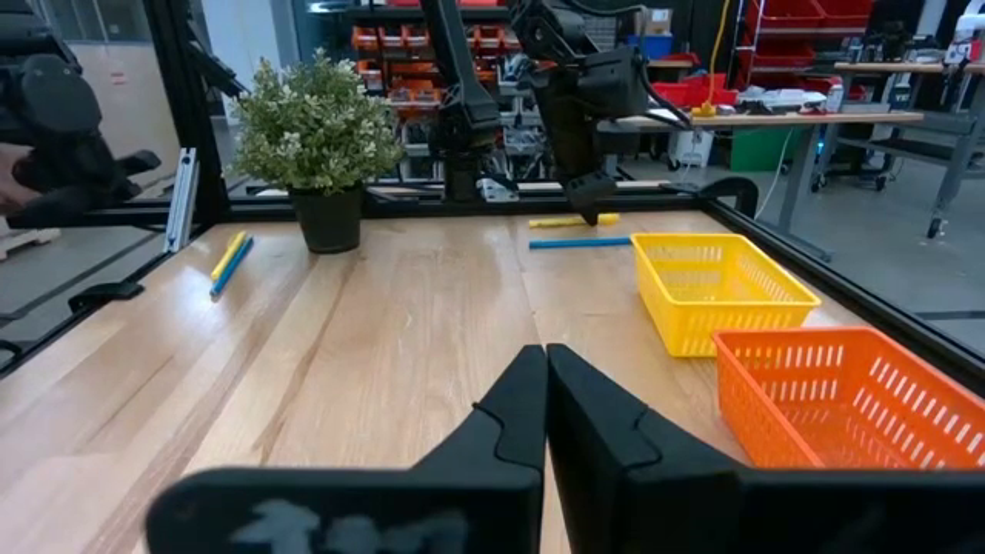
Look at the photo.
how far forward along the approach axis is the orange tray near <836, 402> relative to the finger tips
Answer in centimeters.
About 18.9 cm.
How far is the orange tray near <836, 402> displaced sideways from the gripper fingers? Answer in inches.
Right: 8.7 in.
